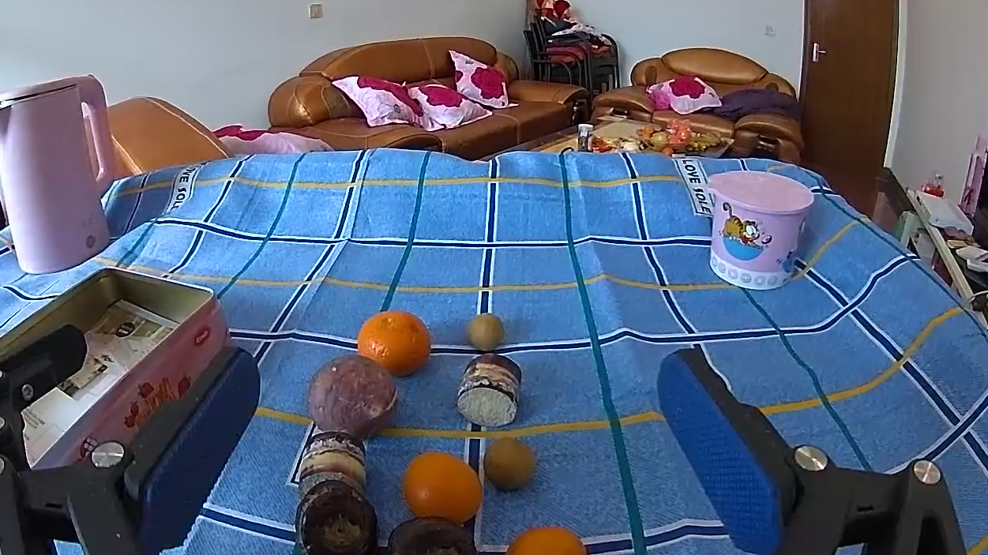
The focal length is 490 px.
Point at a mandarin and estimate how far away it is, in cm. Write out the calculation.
Pixel: (395, 339)
Edge pixels: (366, 320), (427, 360)
Size in the image = √((427 − 366)² + (360 − 320)²) = 73 px
Actual size ≈ 4.6 cm
Depth = focal length × actual size ÷ size in the image = 490 × 4.6 ÷ 73 = 30.9 cm
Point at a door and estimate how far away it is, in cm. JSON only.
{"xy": [846, 46], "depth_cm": 279.5}
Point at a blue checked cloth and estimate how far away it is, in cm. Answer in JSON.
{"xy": [688, 299], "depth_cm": 36.4}
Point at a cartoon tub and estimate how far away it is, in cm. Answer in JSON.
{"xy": [758, 233], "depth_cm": 34.9}
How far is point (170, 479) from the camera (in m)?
0.063
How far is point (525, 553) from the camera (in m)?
0.154
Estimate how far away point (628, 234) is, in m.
0.463
